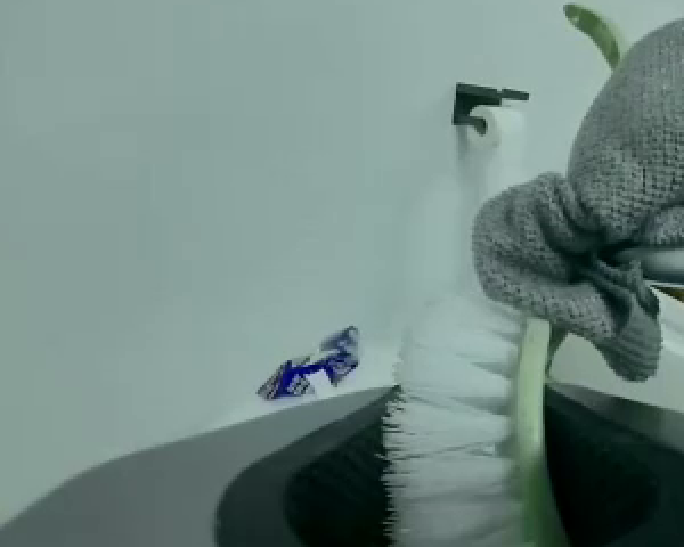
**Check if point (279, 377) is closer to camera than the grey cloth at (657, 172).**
No.

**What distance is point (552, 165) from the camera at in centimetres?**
About 101.2 centimeters.

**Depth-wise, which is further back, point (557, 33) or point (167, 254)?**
The farther one is point (557, 33).

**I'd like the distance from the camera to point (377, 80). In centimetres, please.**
The camera is 60.6 centimeters from point (377, 80).

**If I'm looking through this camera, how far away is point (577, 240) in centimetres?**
6.5 centimeters from the camera.

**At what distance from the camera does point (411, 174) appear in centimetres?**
That's 75.1 centimeters.

